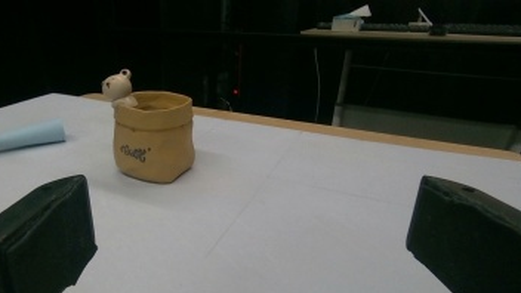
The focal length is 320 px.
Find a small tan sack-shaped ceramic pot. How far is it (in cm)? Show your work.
Pixel: (154, 150)
Opposite edges: (114, 137), (191, 137)
Apparent size = 191 - 114 = 77 px
Physical size ~ 7.6 cm
Depth = focal length * physical size / apparent size = 320 * 7.6 / 77 = 31.6 cm
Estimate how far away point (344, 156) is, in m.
0.379
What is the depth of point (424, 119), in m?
1.538
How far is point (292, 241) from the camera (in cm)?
24.3
